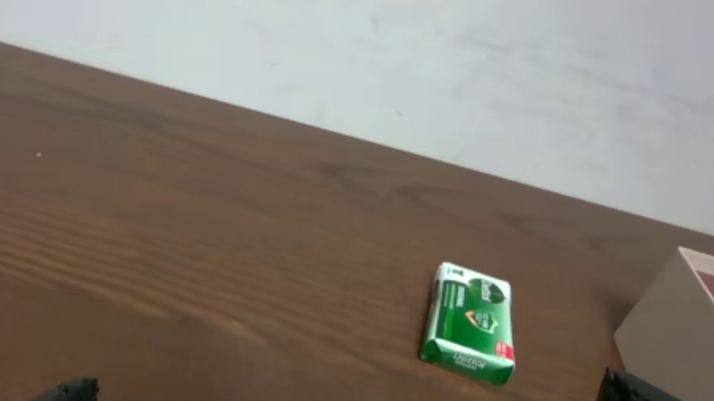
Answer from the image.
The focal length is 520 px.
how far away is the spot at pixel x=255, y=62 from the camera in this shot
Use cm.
59.2 cm
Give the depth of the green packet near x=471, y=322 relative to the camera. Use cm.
34.4 cm
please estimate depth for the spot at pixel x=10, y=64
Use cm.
55.9 cm
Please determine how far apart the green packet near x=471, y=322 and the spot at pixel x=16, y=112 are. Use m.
0.452 m
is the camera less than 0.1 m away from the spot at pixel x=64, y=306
no
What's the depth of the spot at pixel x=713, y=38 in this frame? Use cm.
54.0 cm
